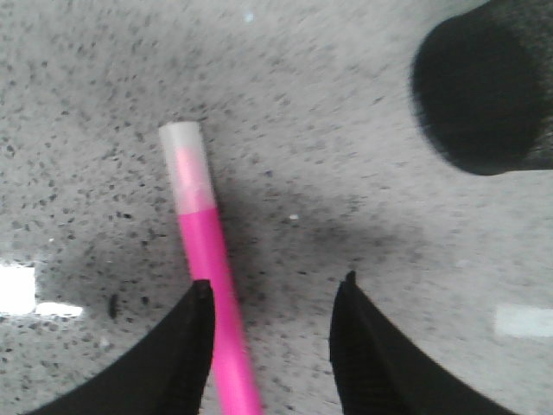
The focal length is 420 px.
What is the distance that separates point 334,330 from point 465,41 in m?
0.143

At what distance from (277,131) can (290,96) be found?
17 millimetres

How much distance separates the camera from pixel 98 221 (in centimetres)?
16.6

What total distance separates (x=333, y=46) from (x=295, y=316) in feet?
0.405

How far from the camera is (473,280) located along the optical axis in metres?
0.217

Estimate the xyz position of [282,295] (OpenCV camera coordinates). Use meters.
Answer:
(0.002, 0.046, 0.188)

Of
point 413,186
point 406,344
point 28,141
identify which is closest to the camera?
point 406,344

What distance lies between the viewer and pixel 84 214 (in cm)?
16.5

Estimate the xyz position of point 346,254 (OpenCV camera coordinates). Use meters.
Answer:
(0.032, 0.030, 0.197)

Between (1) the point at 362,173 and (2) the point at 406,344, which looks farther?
(1) the point at 362,173

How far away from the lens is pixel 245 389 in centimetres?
17.0

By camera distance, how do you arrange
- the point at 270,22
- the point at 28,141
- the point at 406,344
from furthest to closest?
the point at 270,22 > the point at 28,141 > the point at 406,344

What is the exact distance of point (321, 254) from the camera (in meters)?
0.193

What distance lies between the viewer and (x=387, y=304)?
0.664 ft

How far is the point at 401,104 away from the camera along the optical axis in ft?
0.675

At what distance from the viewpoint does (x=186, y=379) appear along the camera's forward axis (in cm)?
7.9

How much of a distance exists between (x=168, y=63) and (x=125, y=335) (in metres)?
0.110

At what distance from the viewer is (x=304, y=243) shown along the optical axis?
0.626ft

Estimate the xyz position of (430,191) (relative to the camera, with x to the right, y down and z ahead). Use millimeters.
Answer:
(76, 1, 210)

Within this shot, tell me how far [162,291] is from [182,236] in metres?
0.023

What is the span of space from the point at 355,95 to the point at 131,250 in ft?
0.393

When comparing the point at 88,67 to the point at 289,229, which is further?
the point at 289,229

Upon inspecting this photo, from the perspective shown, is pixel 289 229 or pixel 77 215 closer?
pixel 77 215
